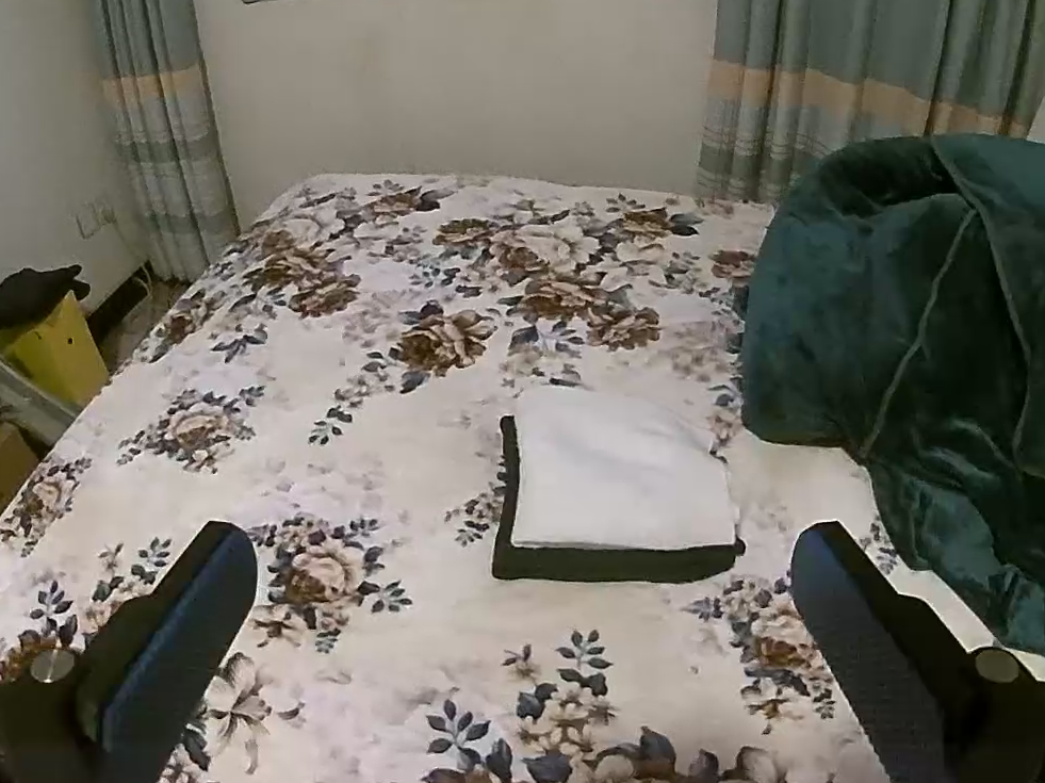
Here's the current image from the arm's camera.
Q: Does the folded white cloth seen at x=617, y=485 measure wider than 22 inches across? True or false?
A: False.
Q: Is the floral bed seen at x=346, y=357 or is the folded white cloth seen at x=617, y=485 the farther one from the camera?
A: The floral bed is the farther one.
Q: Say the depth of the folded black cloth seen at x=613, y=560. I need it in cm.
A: Its depth is about 77.2 centimeters.
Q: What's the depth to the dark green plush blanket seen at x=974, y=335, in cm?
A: Close to 84.1 centimeters.
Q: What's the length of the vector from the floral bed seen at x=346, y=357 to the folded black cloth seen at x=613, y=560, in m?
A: 0.591 meters
